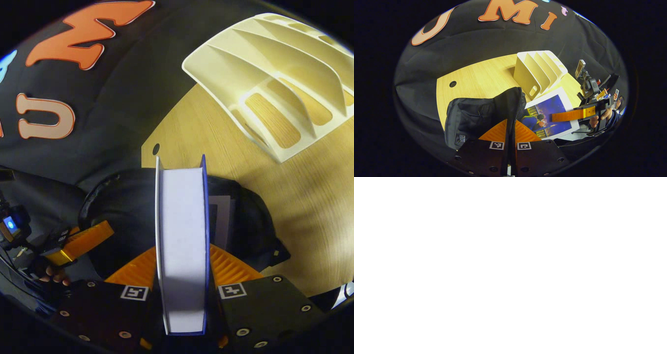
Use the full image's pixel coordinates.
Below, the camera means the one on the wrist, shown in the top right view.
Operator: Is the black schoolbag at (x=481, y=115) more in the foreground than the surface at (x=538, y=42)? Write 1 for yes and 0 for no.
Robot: 1
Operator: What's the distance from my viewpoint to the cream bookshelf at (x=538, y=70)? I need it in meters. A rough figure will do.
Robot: 0.41 m
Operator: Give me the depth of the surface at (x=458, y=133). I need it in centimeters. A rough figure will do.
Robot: 22 cm
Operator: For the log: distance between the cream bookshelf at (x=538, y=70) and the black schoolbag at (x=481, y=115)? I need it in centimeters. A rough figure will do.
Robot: 40 cm
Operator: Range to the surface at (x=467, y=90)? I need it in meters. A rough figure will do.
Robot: 0.42 m
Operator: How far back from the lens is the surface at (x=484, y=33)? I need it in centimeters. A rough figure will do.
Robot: 34 cm
